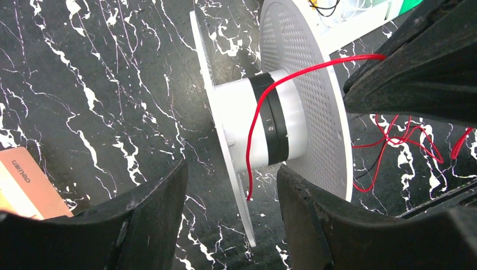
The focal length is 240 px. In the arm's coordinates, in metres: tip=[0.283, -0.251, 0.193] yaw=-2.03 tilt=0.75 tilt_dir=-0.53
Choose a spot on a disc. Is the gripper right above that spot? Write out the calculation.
Disc: at (290, 52)
Spot straight below the gripper: (224, 133)
Offset right in the image: about 0.043 m
Offset up in the image: about 0.074 m
Image right, in the arm's axes = (cos(yaw), sin(yaw)) = (cos(-2.03), sin(-2.03)) = (-0.443, -0.896)
Image up, in the arm's axes = (-sin(yaw), cos(yaw)) = (0.896, -0.443)
Move = offset right * image right + offset up * image up = 0.043 * (-0.443, -0.896) + 0.074 * (0.896, -0.443) = (0.047, -0.071) m
New position = tip + move = (0.283, -0.251) + (0.047, -0.071) = (0.330, -0.322) m
Distance to move = sqrt(0.047^2 + (-0.071)^2) = 0.085 m
Lined up (within 0.02 m)? 0.085 >= 0.02, so no
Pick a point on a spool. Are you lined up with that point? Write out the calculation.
Spool: at (300, 137)
Spot straight below the gripper: (224, 133)
Offset right in the image: about 0.053 m
Offset up in the image: about 0.014 m
Image right, in the arm's axes = (cos(yaw), sin(yaw)) = (cos(-2.03), sin(-2.03)) = (-0.443, -0.896)
Image up, in the arm's axes = (-sin(yaw), cos(yaw)) = (0.896, -0.443)
Move = offset right * image right + offset up * image up = 0.053 * (-0.443, -0.896) + 0.014 * (0.896, -0.443) = (-0.011, -0.054) m
New position = tip + move = (0.283, -0.251) + (-0.011, -0.054) = (0.272, -0.305) m
Distance to move = sqrt((-0.011)^2 + (-0.054)^2) = 0.055 m
Lined up (within 0.02 m)? 0.055 >= 0.02, so no
